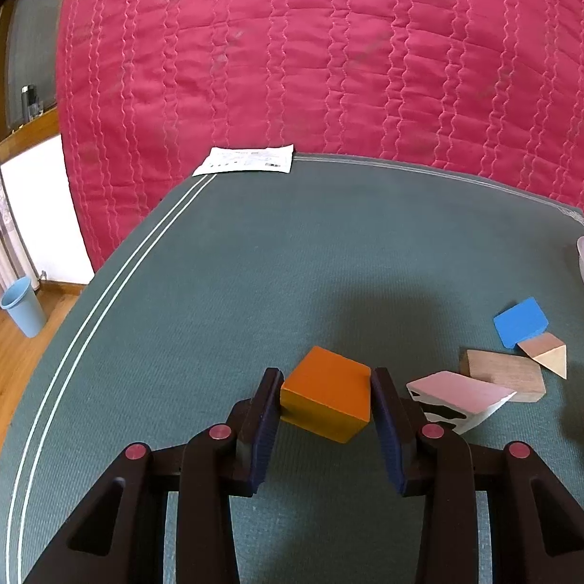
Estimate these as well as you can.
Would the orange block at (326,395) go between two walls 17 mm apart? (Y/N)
N
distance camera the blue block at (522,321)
182 mm
